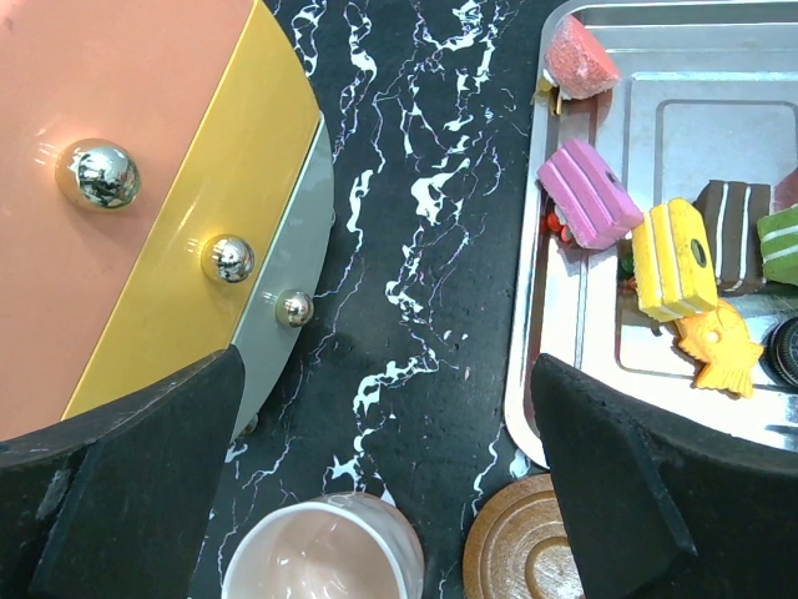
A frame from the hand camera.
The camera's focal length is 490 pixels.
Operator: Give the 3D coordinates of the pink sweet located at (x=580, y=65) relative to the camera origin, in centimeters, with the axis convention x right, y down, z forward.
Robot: 12.4, -15.4, 31.4
